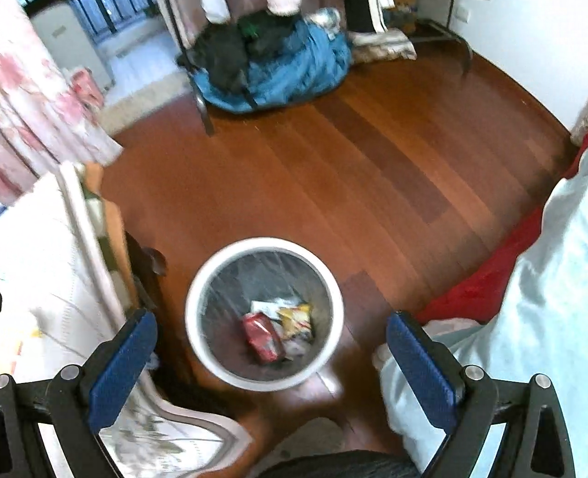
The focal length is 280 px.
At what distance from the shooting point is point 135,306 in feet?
1.726

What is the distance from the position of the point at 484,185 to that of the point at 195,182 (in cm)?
99.5

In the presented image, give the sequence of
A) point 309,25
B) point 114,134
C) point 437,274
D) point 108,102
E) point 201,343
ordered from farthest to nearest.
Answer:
point 108,102 → point 114,134 → point 309,25 → point 437,274 → point 201,343

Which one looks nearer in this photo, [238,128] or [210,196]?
[210,196]

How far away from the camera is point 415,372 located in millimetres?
84

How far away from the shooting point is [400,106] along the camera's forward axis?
98.5 cm

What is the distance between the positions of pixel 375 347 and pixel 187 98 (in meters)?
1.229

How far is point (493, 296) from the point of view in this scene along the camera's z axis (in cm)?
33.8

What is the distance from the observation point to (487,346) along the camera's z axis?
6.94 inches

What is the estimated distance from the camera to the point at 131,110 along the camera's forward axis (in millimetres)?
1142

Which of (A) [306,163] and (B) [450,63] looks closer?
(A) [306,163]

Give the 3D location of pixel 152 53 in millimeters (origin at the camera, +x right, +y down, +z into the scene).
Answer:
(-951, -1283, 1468)

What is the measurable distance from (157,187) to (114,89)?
1.033 m

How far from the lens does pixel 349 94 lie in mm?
1028

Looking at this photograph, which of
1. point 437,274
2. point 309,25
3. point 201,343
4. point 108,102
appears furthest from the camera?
point 108,102

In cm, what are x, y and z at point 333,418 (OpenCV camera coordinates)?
(10.3, 43.0, 57.8)

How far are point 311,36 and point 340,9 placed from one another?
24.8 centimetres

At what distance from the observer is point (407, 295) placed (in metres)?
0.690

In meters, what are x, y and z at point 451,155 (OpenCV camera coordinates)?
(0.570, -0.289, 0.869)

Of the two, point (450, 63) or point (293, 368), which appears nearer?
point (293, 368)

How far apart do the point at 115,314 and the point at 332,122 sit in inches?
35.76

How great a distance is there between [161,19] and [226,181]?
205.8 cm

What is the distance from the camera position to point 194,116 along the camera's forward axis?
1050mm
